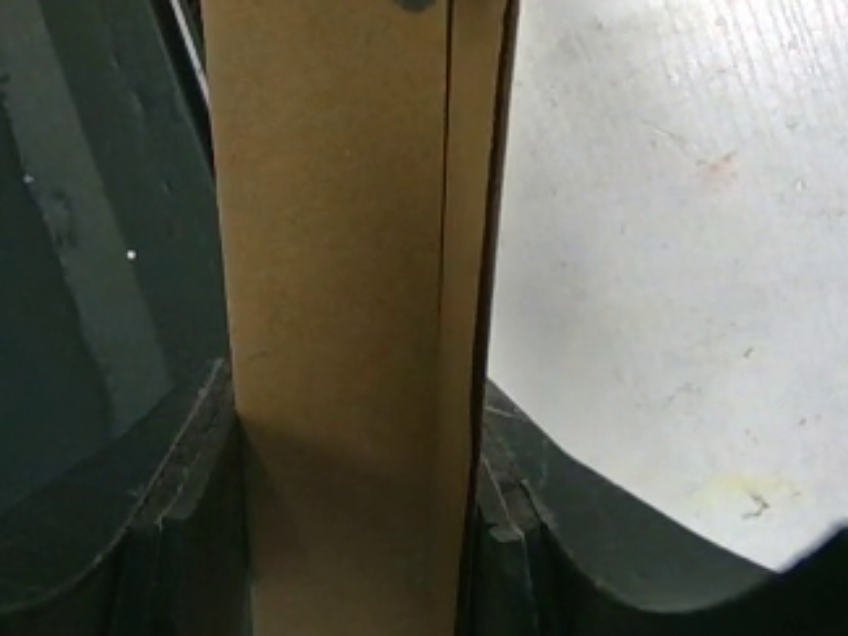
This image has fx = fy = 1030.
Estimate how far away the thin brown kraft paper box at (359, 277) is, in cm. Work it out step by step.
Actual span ≈ 2.7 cm
Endpoints: (227, 289), (490, 266)
Apparent span = √((490 - 227)² + (289 - 266)²) = 264 px
Distance = focal length · actual span / apparent span = 1030 · 2.7 / 264 = 10.5 cm
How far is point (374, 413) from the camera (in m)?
0.112
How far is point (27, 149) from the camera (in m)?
0.343
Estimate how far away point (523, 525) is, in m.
0.081
